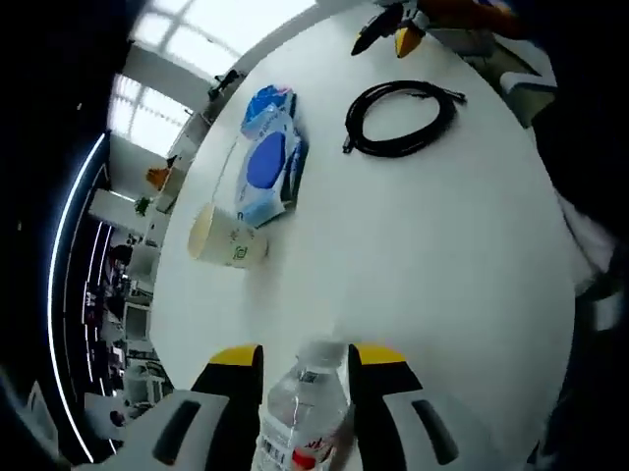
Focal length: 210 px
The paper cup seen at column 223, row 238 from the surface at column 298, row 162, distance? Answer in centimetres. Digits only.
14.6
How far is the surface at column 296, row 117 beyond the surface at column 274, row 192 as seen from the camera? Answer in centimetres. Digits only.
8.3
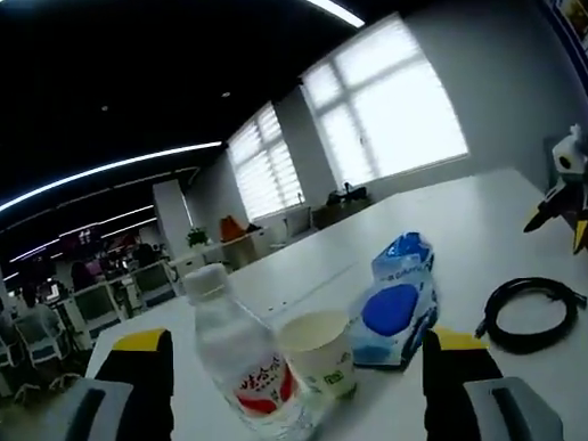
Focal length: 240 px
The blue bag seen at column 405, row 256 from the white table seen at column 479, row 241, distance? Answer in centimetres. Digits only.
21.3
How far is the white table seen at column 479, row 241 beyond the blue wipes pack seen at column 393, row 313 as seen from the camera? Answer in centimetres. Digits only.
13.1
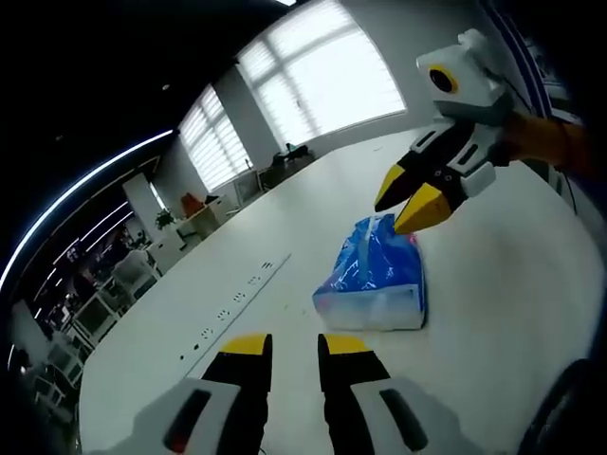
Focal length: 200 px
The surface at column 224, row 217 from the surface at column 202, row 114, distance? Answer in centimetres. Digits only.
205.4
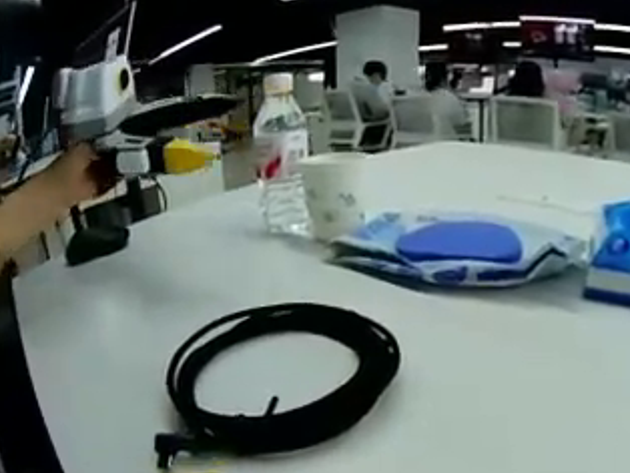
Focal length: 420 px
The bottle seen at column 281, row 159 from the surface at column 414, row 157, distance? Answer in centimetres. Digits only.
55.0
